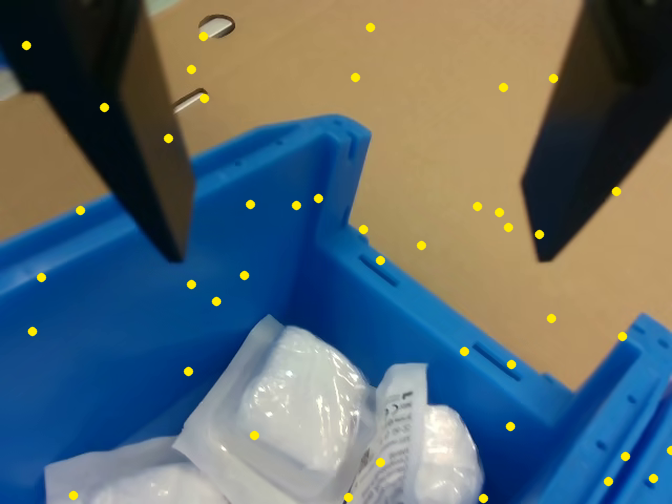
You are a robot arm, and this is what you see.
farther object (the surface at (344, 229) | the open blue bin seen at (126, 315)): the surface at (344, 229)
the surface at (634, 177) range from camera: 15.0 inches
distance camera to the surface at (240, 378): 9.8 inches
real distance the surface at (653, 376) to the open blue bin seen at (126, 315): 6.4 inches
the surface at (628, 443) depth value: 6.8 inches
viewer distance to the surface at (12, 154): 15.0 inches
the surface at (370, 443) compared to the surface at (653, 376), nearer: the surface at (653, 376)
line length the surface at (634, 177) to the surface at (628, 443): 9.8 inches
